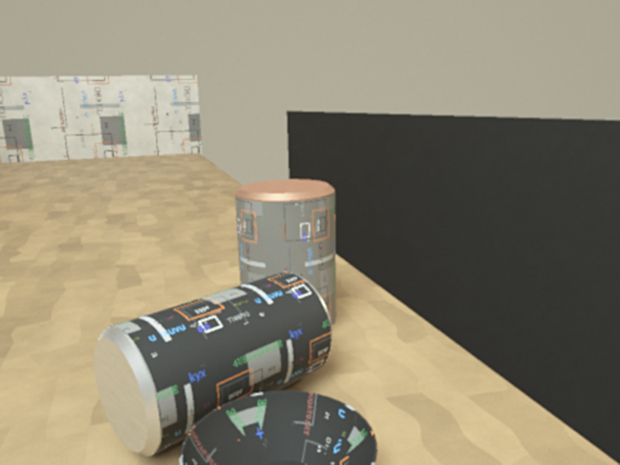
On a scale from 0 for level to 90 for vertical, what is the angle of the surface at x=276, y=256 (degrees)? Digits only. 90
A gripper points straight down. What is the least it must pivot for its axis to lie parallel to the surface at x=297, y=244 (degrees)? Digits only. 0
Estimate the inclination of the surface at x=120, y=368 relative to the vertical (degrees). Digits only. 0
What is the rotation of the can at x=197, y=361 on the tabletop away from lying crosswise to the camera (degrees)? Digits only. 44
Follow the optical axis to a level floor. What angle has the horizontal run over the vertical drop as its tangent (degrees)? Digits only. 76
